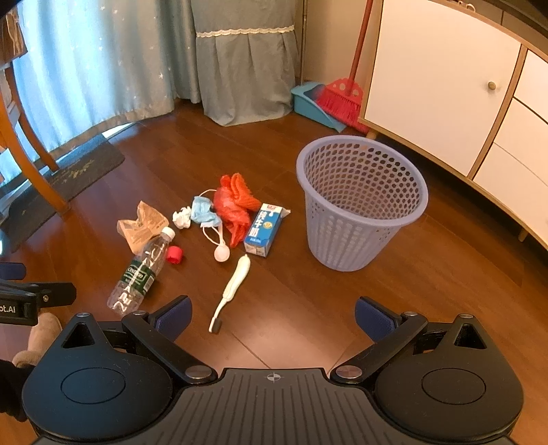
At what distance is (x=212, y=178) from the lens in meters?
0.711

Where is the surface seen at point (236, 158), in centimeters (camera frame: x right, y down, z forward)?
(-12.0, -22.7, 77.2)

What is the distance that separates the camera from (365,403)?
3.9 centimetres

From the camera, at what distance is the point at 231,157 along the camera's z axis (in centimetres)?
77.5

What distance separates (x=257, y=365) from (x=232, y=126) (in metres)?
0.831

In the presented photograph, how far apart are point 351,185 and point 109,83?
1021 mm

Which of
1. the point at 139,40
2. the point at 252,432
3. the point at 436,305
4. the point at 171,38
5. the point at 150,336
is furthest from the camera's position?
the point at 171,38

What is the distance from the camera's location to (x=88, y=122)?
790mm

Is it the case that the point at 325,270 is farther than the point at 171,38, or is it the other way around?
the point at 171,38

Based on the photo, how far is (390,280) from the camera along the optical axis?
19.70 inches

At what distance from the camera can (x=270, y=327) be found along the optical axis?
1.453 feet

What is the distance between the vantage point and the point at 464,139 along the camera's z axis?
514 mm

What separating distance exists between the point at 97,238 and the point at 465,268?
38.95 inches

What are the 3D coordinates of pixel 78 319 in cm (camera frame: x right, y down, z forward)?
(-6.6, 3.0, 6.2)

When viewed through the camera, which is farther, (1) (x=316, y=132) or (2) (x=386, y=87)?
(1) (x=316, y=132)

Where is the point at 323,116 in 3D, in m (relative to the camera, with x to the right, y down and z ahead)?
(0.191, -0.441, 0.898)

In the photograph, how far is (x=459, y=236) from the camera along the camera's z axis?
0.574m

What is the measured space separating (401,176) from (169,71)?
101.7 cm

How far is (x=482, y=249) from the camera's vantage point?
54.3 cm

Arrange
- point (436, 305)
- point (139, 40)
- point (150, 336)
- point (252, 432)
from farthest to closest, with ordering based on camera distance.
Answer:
point (139, 40) → point (436, 305) → point (150, 336) → point (252, 432)

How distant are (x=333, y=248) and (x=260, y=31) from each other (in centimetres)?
77.2

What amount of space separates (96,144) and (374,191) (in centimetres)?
113.8

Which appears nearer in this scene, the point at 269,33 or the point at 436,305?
the point at 436,305
